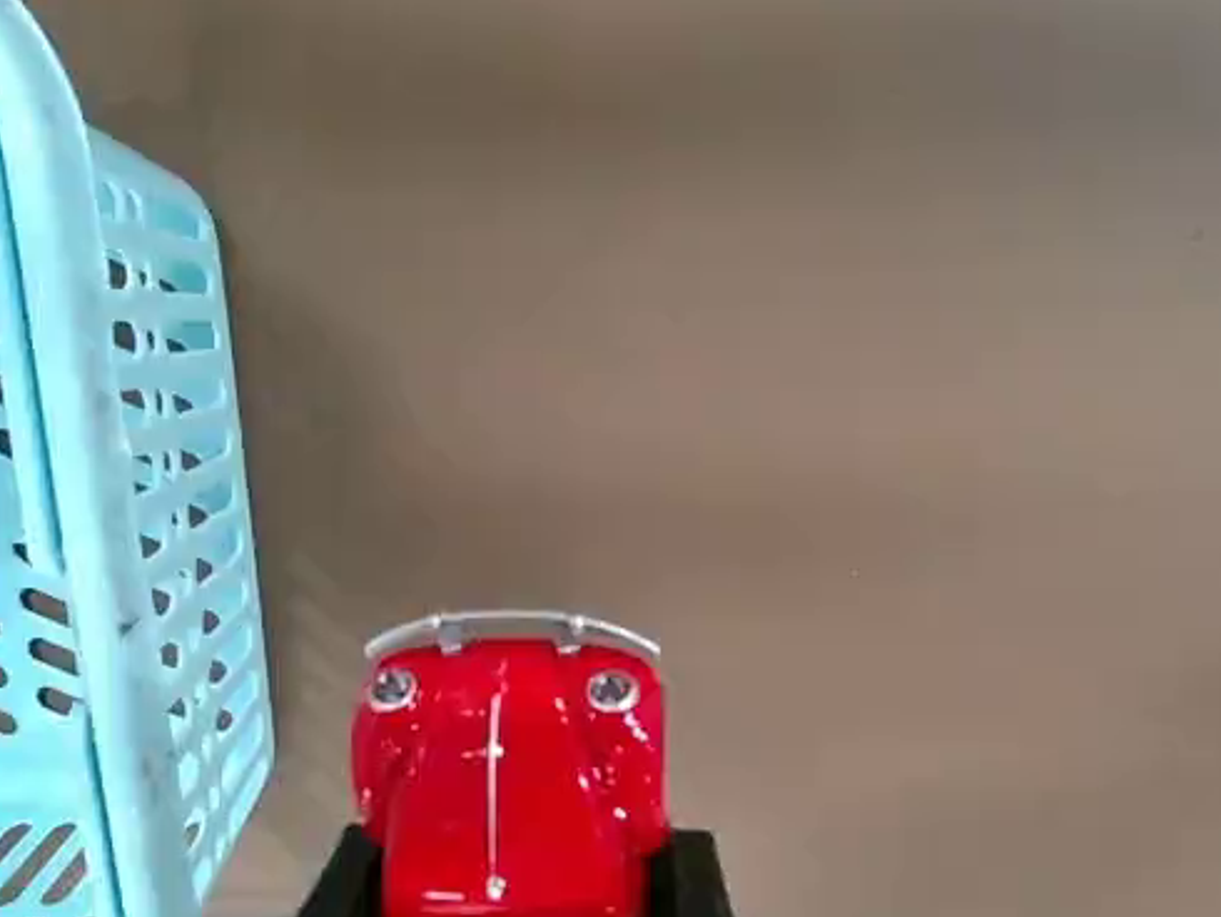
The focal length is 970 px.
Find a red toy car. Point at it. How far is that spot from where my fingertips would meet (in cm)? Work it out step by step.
Where the fingertips would meet: at (533, 875), depth: about 15.6 cm
Red toy car: at (512, 723), depth: about 13.2 cm
Ahead = object depth - fingertip depth = 13.2 - 15.6 = -2.4 cm
Right of the fingertips: about -0.2 cm
Down from the fingertips: about -2.9 cm
Total distance = sqrt(ahead^2 + right^2 + down^2) = sqrt((-2.4)^2 + (-0.2)^2 + (-2.9)^2) = 3.8 cm
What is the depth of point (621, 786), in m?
0.133
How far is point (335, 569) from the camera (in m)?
0.399
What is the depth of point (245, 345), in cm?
37.6
